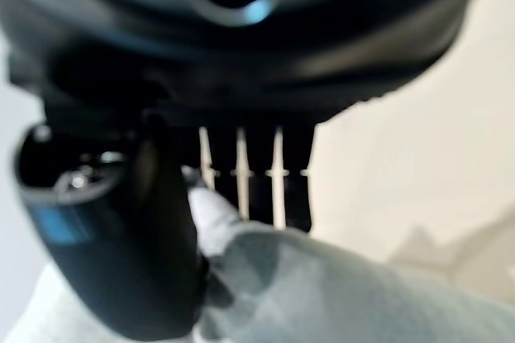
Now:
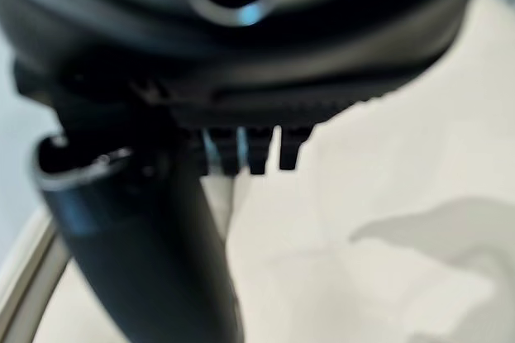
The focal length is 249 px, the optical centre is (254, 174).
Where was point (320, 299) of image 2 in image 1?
[323, 231]
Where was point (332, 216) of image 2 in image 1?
[340, 171]
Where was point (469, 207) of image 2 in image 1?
[433, 166]
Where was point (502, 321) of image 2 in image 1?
[434, 245]
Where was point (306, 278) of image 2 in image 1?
[315, 216]
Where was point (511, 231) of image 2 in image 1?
[455, 185]
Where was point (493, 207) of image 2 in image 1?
[448, 166]
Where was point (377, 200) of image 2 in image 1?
[373, 158]
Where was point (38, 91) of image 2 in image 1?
on the gripper
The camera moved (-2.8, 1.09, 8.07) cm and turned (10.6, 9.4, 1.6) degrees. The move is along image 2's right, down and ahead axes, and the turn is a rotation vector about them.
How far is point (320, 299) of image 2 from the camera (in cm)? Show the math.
Match in image 1: (323, 231)
Lens distortion: small
Corrected for the turn = (323, 231) rotated by (-10.6, -9.4, -1.6) degrees = (286, 278)
Shift in x = 286 - 320 = -34 px
Pixels from centre = 286 - 254 = 32 px
Depth = (focal length * move right - pixels from centre * move ahead) / shift = (249 * (-2.8) - 32 * 8.07) / (-34) = (-697.2 - 258.24) / (-34) = -955.44 / (-34) = 28.1 cm
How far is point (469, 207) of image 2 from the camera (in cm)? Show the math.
Match in image 1: (433, 166)
Lens distortion: small
Corrected for the turn = (433, 166) rotated by (-10.6, -9.4, -1.6) degrees = (379, 207)
Shift in x = 379 - 469 = -90 px
Pixels from centre = 379 - 254 = 125 px
Depth = (focal length * move right - pixels from centre * move ahead) / shift = (249 * (-2.8) - 125 * 8.07) / (-90) = (-697.2 - 1008.75) / (-90) = -1705.95 / (-90) = 19.0 cm
